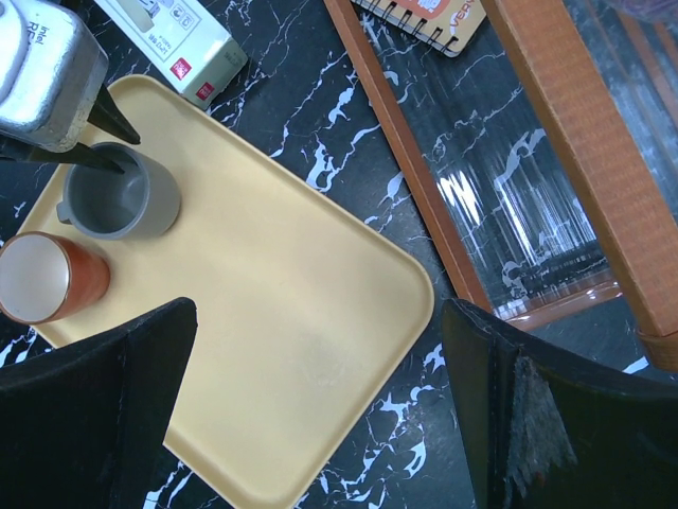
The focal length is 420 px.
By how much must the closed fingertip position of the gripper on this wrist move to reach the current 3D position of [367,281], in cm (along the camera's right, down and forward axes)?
(2.7, 0.0, 14.7)

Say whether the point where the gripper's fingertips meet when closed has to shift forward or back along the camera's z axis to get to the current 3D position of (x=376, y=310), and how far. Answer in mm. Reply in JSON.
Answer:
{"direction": "forward", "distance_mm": 145}

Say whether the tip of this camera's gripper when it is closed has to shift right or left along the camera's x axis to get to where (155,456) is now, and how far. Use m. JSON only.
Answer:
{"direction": "left", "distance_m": 0.043}

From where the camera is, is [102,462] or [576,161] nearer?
[102,462]

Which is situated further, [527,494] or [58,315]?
[58,315]

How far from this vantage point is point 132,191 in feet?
1.059

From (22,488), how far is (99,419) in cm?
1.9

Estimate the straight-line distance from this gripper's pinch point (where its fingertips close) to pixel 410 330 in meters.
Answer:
0.155

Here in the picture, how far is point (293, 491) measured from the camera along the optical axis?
0.298 meters

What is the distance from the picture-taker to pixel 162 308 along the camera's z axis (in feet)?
0.414

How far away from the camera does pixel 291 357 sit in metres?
0.305

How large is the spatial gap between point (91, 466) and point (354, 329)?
0.222 m

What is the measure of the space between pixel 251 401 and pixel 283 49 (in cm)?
26.7

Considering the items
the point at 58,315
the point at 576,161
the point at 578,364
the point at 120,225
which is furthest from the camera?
the point at 120,225

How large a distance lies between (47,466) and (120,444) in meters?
0.025

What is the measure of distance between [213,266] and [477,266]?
0.193m

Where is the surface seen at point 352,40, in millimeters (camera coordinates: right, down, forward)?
(8, -145, 277)

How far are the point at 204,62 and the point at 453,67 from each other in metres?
0.175

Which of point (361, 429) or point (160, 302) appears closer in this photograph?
point (361, 429)

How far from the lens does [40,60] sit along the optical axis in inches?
4.98

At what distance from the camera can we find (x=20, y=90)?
0.128 meters

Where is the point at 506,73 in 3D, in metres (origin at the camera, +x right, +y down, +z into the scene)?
(0.116, -0.128, 0.286)

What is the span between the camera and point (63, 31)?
12.6 centimetres

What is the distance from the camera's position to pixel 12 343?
0.352m

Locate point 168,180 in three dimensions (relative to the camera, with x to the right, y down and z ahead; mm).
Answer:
(-125, -57, 304)

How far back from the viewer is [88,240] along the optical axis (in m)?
0.338

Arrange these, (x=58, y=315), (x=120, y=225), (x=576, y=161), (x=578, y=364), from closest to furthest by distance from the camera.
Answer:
1. (x=578, y=364)
2. (x=576, y=161)
3. (x=58, y=315)
4. (x=120, y=225)
